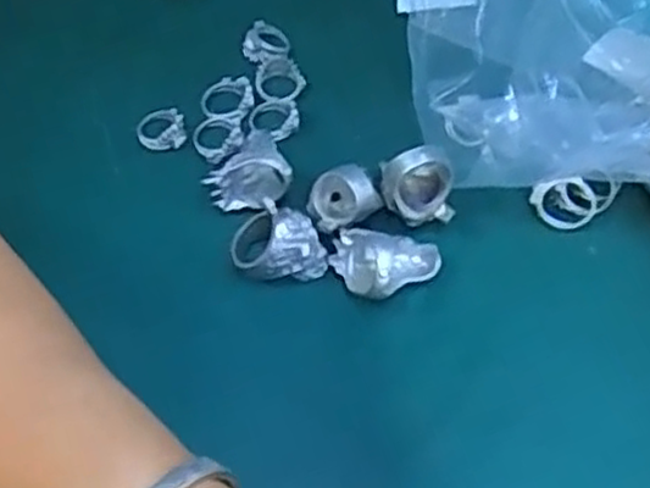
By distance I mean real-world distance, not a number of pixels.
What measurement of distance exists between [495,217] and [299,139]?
3.53 inches

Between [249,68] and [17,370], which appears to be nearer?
[17,370]

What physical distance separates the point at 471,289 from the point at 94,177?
0.546ft

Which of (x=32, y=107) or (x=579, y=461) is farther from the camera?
(x=32, y=107)

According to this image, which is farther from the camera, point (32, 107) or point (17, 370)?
point (32, 107)

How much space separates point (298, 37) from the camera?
415 mm

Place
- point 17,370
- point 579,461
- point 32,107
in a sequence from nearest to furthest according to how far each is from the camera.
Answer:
point 17,370 < point 579,461 < point 32,107

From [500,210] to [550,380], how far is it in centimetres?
7.2

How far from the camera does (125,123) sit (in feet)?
1.263

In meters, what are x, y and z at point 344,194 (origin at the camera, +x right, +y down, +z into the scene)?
(0.007, -0.020, 0.360)

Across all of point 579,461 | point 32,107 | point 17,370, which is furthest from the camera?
point 32,107

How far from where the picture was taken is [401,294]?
1.140 ft

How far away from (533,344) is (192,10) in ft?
0.743

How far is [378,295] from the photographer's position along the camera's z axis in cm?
32.9

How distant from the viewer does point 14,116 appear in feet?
1.287

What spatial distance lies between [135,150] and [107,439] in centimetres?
17.9

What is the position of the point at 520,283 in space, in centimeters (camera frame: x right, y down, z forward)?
(7.4, 1.5, 35.6)

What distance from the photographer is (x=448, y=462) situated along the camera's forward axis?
1.039 ft

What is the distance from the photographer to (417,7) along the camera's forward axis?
1.415ft

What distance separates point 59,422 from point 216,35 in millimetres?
235

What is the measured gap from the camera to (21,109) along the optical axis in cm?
39.3

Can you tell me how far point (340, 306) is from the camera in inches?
13.45

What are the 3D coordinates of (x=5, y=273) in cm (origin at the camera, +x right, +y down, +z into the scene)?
(-10.3, 1.0, 26.9)
